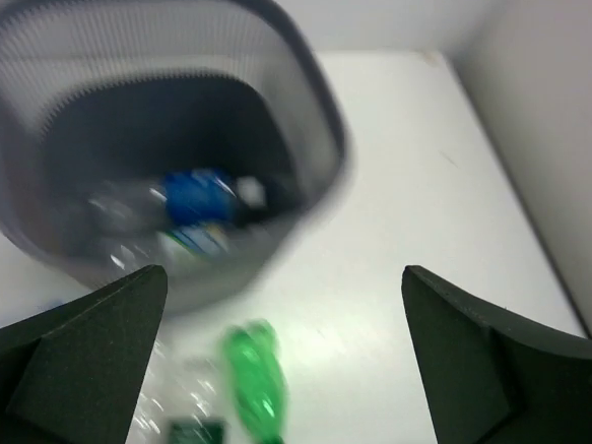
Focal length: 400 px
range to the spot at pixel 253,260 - 13 inches
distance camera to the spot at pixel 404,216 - 25 inches
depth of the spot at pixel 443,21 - 29 inches
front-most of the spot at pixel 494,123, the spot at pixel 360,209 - The spot at pixel 360,209
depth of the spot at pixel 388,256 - 23 inches
